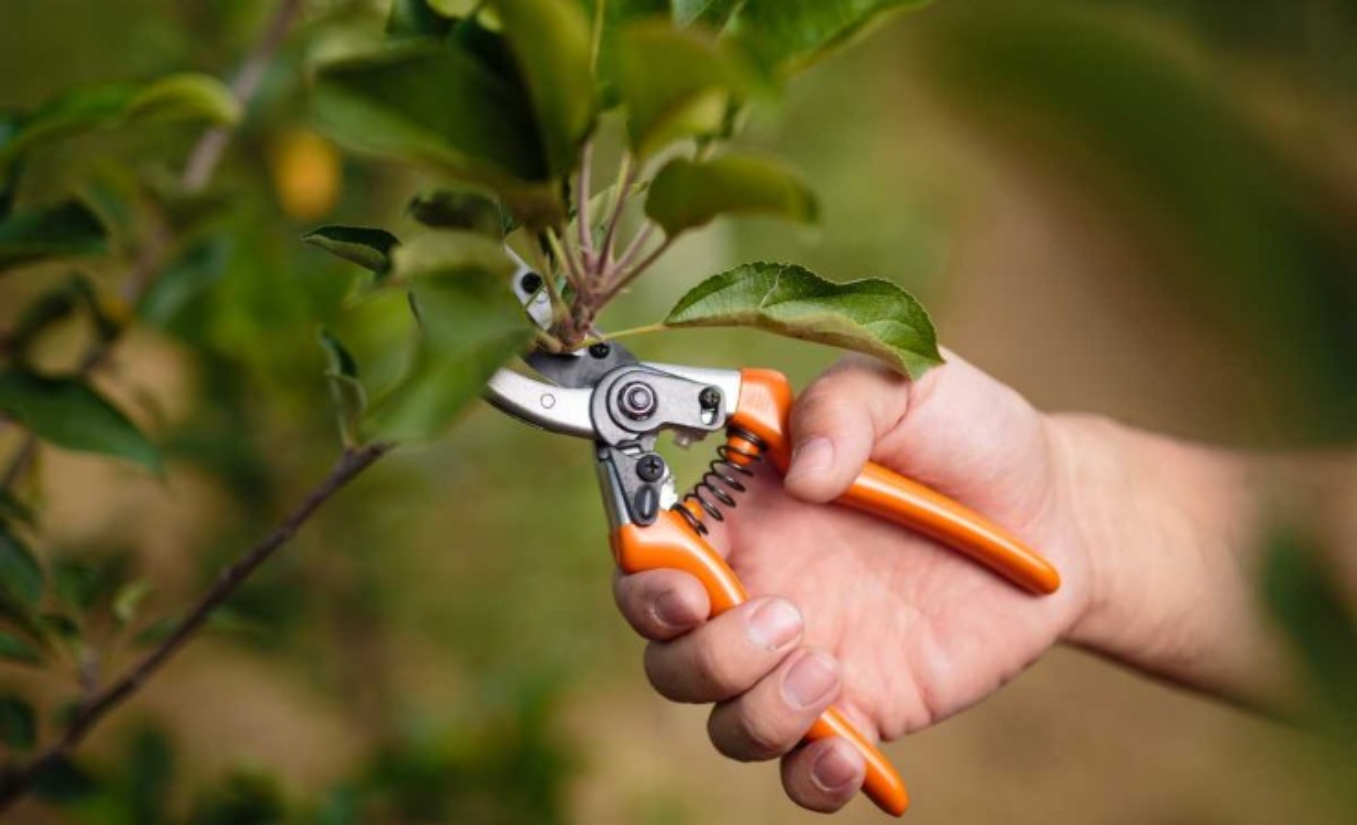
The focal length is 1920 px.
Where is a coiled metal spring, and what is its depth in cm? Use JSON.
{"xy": [721, 479], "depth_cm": 58.2}
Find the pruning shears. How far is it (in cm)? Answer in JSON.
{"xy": [750, 435], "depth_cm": 58.0}
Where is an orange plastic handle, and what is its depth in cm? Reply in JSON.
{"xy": [895, 492], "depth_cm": 58.9}
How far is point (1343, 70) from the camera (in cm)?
32.6
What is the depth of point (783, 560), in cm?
65.9
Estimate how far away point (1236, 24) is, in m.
0.324
